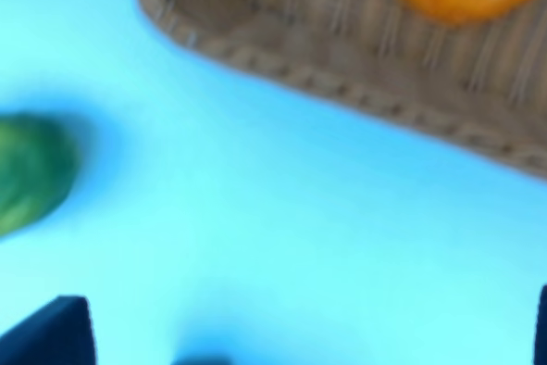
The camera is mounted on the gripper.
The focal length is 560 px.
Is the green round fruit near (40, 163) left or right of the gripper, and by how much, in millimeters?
Around 117 millimeters left.

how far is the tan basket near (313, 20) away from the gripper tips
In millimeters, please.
The tan basket near (313, 20) is 186 millimeters away.

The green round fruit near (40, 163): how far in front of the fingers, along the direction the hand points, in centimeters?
About 13.5 centimeters, forward only.

